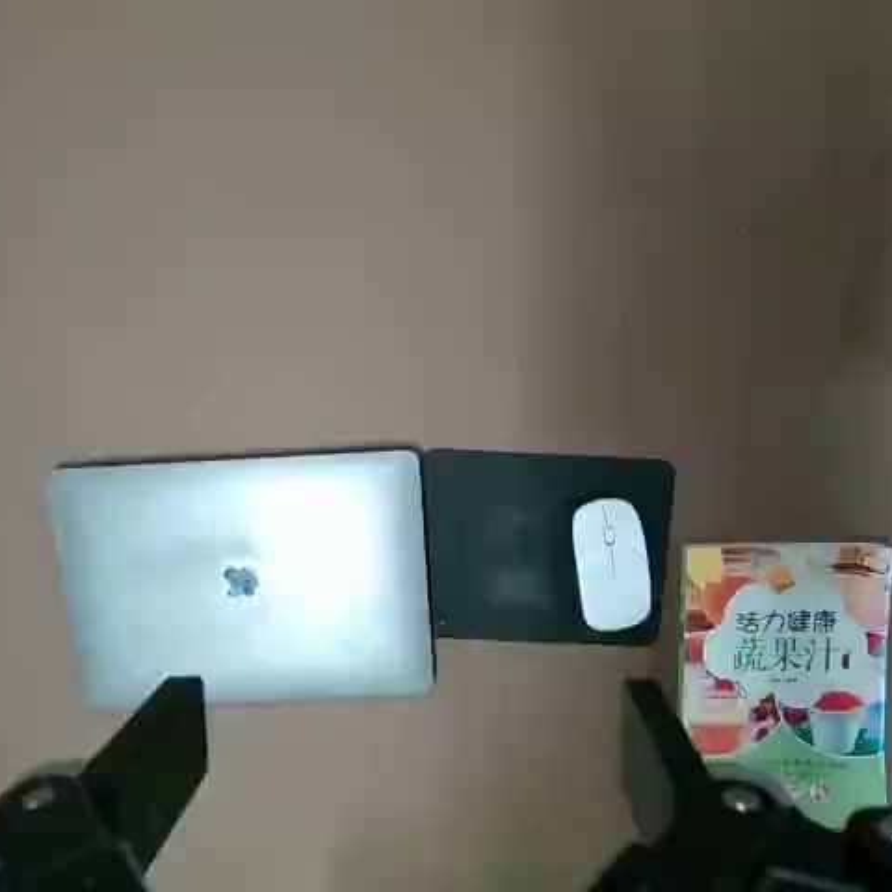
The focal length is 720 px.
**Please check if the white mouse's width goes beyond 3 cm. Yes or no?**
yes

**how long is the white mouse actually, not in the image
Give it in cm. Just the number.**
11.2

**The flat silver-grey laptop seen at (240,578) and the thin colourful book seen at (787,673): distance, in cm? Just the number.**
46.7

